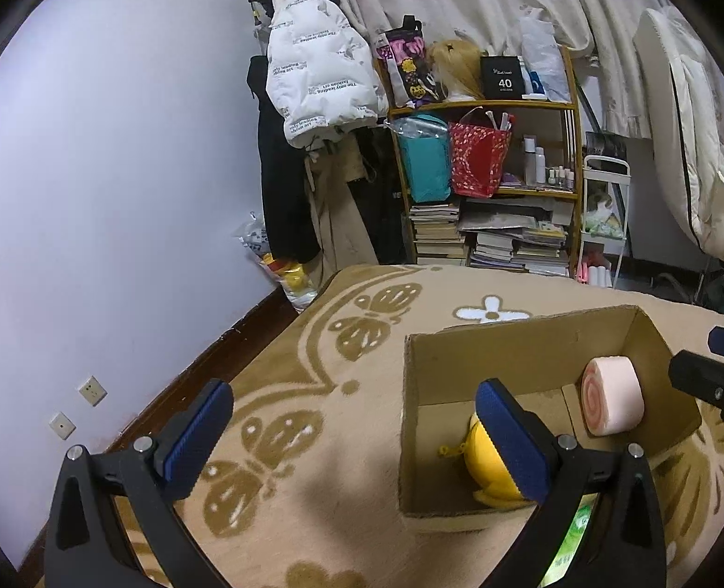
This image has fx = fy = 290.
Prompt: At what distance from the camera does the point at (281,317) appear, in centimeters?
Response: 135.4 centimeters from the camera.

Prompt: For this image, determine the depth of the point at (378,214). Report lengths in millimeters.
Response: Roughly 1158 millimeters.

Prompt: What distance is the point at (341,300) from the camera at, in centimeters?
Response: The point at (341,300) sits about 53.4 centimeters away.

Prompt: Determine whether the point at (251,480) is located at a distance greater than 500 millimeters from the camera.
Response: No

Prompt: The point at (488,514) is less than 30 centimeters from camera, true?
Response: Yes

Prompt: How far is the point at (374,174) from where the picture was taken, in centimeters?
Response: 112.8 centimeters, roughly.

